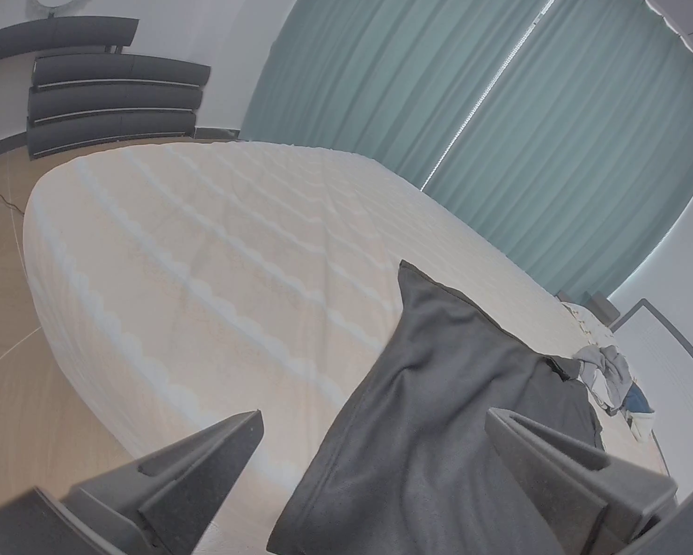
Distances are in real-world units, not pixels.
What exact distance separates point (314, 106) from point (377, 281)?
6.437 feet

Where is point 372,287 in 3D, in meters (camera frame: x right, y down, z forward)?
(0.034, 0.013, 0.321)

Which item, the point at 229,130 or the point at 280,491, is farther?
the point at 229,130

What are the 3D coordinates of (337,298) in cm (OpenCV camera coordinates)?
(-1.0, 2.3, 27.2)

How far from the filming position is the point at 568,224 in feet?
4.18

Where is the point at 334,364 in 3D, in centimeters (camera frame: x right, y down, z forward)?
(-1.2, 7.5, 20.5)

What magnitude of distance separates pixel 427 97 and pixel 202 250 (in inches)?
70.61

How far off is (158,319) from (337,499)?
0.18 meters

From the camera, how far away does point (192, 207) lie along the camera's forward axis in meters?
0.27

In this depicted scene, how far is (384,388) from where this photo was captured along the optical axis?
7.94 inches

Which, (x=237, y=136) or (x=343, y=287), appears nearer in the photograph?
(x=343, y=287)

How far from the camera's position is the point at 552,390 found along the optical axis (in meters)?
0.32

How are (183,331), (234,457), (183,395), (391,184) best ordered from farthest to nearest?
(391,184), (183,331), (183,395), (234,457)

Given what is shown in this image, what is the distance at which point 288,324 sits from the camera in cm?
21.4

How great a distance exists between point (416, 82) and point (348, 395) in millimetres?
1915

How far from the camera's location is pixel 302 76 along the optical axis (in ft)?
5.38

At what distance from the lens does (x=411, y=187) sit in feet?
4.03

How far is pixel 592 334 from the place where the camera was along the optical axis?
930 mm

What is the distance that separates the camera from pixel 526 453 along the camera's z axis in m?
0.05

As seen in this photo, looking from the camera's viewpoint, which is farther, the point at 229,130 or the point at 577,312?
the point at 229,130

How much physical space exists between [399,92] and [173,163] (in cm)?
169.8

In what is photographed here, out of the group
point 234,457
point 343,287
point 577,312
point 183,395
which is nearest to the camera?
point 234,457

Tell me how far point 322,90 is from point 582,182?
6.524 feet
